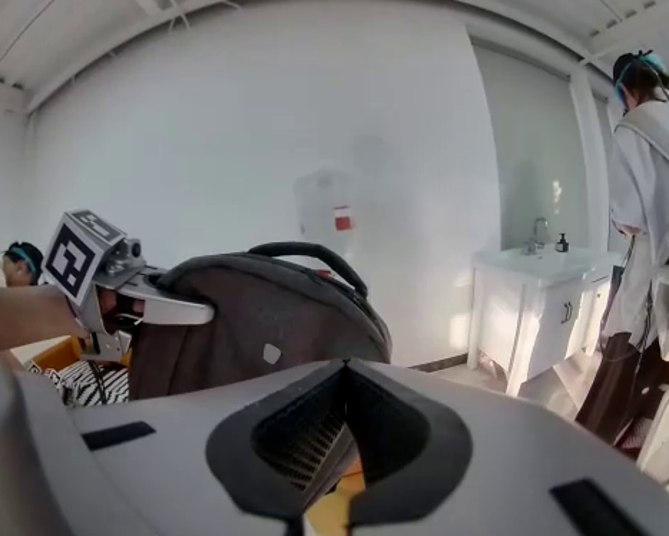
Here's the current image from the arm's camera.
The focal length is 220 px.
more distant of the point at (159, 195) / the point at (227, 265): point at (159, 195)
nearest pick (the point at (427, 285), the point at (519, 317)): point at (519, 317)
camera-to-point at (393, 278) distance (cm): 122.7
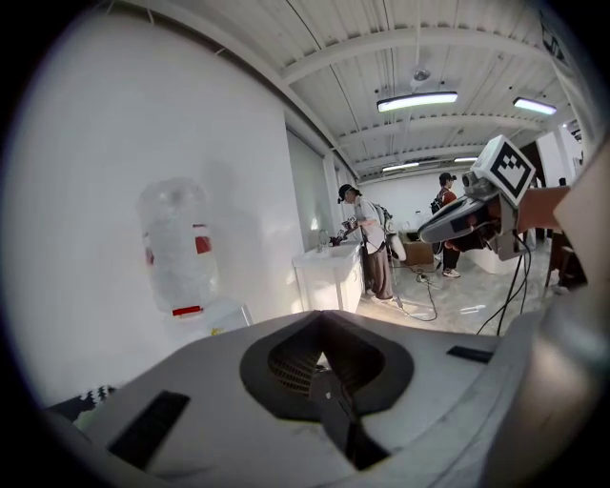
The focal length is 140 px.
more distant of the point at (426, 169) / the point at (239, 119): point at (426, 169)
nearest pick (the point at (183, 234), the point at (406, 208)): point at (183, 234)
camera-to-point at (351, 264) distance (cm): 132.7
